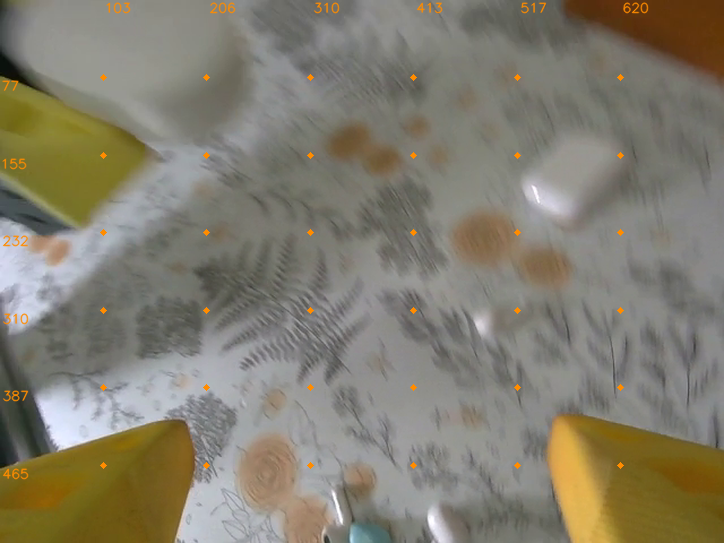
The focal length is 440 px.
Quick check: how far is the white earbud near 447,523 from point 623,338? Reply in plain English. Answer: Best guess: 13.0 cm.
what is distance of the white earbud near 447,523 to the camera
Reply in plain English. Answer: I'd say 21.0 cm.
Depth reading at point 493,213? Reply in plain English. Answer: The camera is 28.8 cm from point 493,213.
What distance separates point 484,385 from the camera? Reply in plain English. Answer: About 24.2 cm.
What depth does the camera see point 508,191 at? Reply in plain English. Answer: 29.2 cm.
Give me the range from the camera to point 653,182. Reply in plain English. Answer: That's 26.2 cm.
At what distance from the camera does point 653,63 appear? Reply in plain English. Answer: About 30.0 cm.
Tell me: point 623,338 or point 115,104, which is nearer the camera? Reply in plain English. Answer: Pretty sure it's point 115,104.
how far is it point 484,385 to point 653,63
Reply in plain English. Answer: Roughly 25.1 cm in a straight line.
